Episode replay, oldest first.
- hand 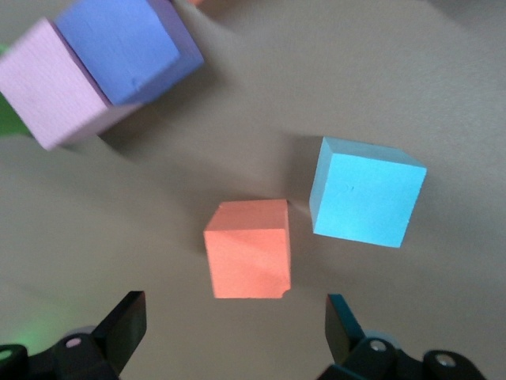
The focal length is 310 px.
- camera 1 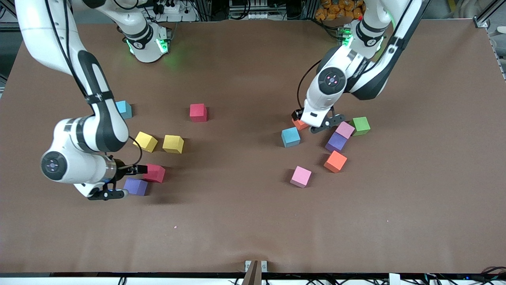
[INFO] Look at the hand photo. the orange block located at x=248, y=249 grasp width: 6cm
